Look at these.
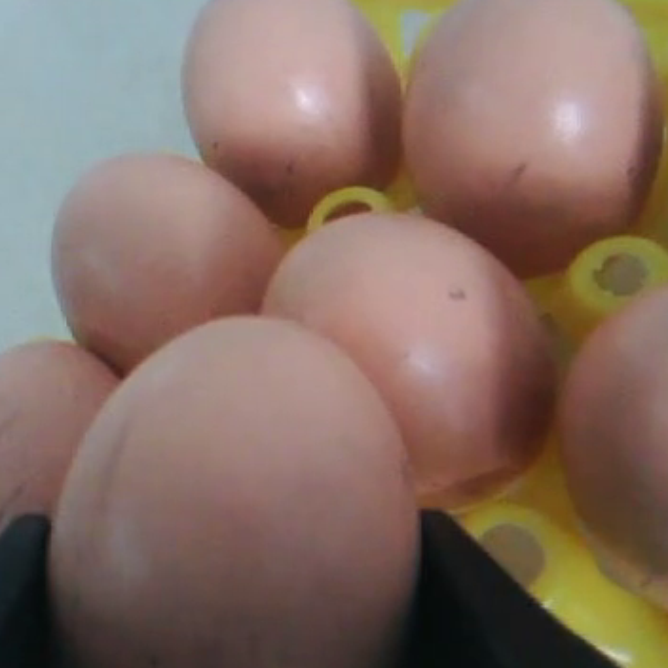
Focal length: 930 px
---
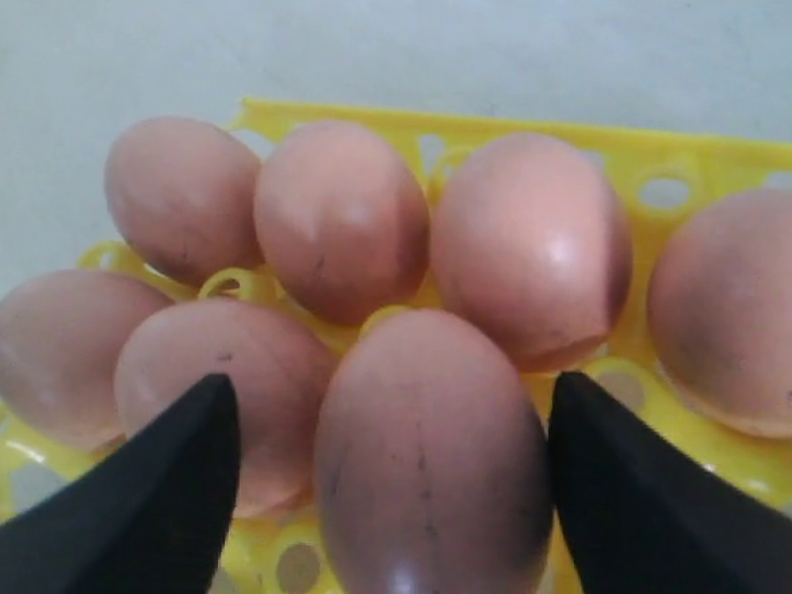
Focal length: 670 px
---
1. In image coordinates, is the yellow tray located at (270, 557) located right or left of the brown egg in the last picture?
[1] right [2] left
2
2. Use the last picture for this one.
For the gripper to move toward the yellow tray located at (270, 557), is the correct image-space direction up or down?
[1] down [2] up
1
